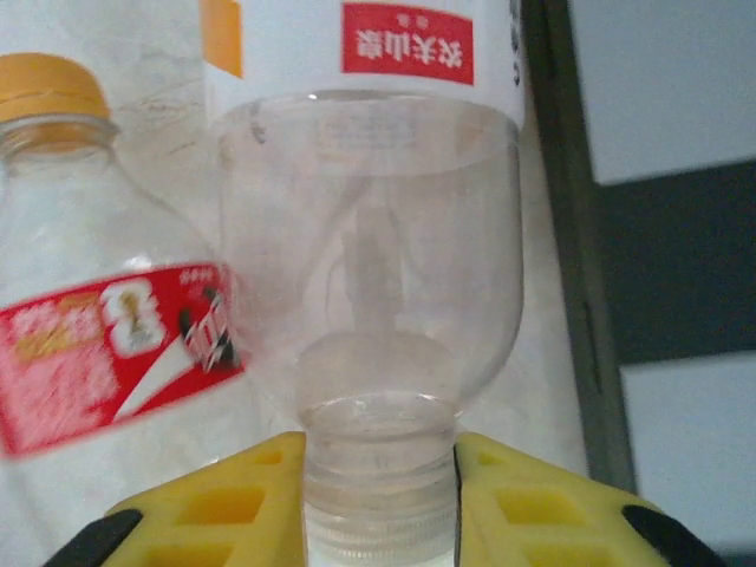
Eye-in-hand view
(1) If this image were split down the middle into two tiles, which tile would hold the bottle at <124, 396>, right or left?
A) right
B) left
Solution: B
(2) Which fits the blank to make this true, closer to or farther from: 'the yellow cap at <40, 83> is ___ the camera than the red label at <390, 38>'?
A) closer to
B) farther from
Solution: B
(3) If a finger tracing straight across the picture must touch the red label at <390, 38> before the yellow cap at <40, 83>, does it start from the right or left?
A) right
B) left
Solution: A
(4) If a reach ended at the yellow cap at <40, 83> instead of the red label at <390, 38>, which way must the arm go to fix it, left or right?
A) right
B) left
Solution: A
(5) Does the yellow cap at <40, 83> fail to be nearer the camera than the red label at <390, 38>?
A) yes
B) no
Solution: A
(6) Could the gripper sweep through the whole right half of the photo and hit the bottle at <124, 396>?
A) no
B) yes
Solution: A
